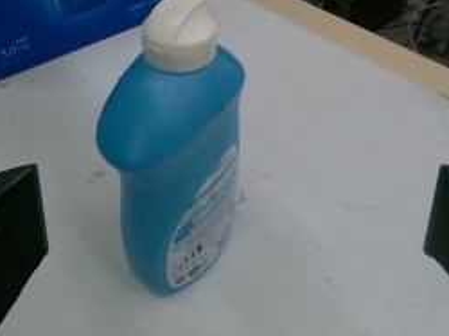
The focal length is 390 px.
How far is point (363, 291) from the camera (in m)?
0.280
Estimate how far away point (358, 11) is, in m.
1.675
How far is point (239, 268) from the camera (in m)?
0.293
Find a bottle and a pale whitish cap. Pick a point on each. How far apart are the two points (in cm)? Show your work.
Bottle: at (169, 121), depth ≈ 17.2 cm
Pale whitish cap: at (178, 27), depth ≈ 16.6 cm
Difference across the image ≈ 4.0 cm
Depth difference = 17.2 − 16.6 = 0.6 cm
Straight-line distance = √(difference across the image² + depth difference²) = √(4.0² + 0.6²) = 4.0 cm
